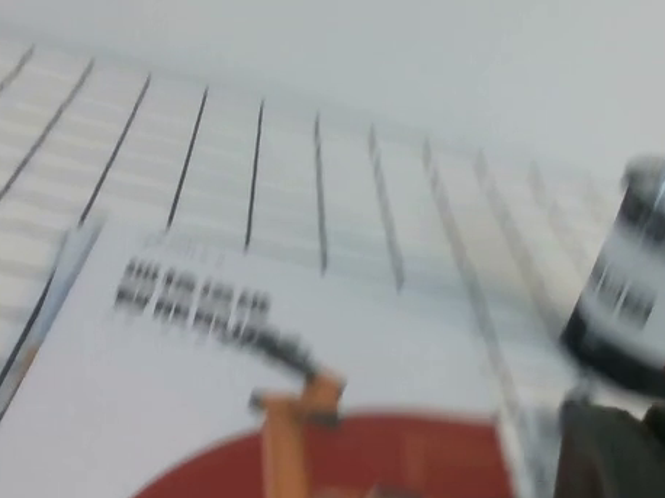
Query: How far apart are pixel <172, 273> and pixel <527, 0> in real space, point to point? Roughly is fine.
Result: 42 centimeters
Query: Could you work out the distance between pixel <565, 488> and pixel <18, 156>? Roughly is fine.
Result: 50 centimeters
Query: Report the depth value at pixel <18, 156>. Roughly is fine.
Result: 54 centimeters
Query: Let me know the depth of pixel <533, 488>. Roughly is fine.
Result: 39 centimeters
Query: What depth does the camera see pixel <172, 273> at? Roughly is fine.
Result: 46 centimeters
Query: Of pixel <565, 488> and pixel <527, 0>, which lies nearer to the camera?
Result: pixel <565, 488>
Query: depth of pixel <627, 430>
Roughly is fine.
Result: 10 centimeters
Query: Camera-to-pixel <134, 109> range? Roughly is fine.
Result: 66 centimeters
